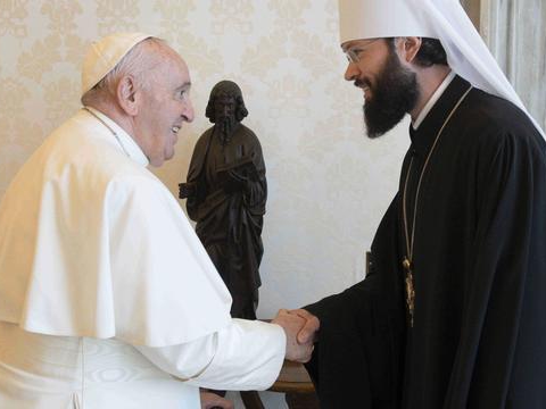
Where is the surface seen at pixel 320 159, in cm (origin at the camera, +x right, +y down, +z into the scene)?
(26, -25, 394)

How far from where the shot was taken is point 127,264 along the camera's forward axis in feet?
5.40

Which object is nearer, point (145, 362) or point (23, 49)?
point (145, 362)

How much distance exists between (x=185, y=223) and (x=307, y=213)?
88.9 inches

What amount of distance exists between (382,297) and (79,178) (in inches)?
43.6

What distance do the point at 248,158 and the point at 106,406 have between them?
1825 mm

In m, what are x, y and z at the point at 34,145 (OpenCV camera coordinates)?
(-1.33, -0.33, 3.98)

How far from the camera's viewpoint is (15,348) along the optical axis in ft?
5.97

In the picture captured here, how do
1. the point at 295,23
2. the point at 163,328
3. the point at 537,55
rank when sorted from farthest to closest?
the point at 295,23, the point at 537,55, the point at 163,328

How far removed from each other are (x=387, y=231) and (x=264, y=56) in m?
1.87

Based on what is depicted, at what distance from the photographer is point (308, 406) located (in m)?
3.30

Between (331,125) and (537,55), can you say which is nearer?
(537,55)

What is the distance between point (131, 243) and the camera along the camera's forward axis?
1.64 meters

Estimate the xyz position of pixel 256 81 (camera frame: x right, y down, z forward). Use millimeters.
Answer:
(-90, -673, 3882)

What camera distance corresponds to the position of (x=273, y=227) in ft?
13.1

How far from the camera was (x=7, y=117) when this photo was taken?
3.95 meters

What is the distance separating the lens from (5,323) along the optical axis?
1866mm

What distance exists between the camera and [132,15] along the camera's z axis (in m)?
3.87

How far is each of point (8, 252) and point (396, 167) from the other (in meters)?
2.59

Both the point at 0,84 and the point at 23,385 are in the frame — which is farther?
the point at 0,84

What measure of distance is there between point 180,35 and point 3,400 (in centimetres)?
252

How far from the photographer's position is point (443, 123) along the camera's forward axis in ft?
6.32

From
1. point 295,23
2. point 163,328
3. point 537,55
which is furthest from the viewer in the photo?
point 295,23
